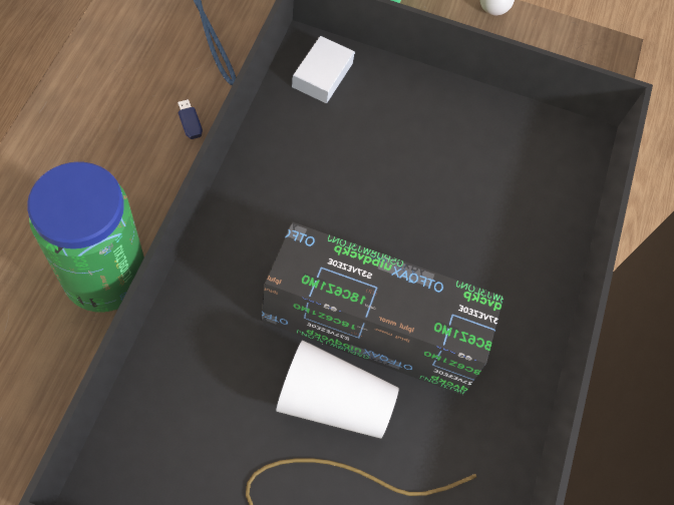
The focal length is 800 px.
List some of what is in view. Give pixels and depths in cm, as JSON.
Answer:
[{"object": "cup", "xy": [336, 393], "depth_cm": 68.1}, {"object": "jar", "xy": [86, 233], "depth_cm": 62.8}]

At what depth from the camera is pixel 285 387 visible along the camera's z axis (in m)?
0.679

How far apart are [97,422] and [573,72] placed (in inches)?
23.40

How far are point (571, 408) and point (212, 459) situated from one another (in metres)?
0.316

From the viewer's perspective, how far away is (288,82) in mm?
890

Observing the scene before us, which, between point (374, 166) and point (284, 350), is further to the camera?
point (374, 166)

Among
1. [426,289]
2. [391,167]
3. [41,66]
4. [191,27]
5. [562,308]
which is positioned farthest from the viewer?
[41,66]

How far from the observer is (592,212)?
0.854 metres

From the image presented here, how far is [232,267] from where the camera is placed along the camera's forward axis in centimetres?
78.8

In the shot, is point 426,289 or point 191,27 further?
point 191,27

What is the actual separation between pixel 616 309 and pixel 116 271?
3.089 ft

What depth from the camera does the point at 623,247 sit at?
71.69 inches

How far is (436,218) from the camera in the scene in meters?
0.833

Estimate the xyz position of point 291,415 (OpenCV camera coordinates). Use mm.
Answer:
(-42, 149, 730)

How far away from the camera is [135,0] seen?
92.5 centimetres

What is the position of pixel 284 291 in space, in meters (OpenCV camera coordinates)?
(-0.046, 0.034, 0.695)

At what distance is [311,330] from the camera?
29.12 inches

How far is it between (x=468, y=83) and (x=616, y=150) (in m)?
0.176
